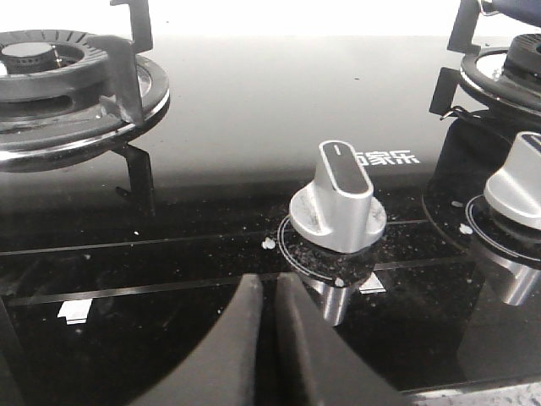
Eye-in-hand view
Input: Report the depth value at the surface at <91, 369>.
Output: 15 cm.
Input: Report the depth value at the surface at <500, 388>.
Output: 14 cm.
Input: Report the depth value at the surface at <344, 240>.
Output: 17 cm.
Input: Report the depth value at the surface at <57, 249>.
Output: 20 cm.
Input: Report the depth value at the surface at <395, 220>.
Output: 22 cm.
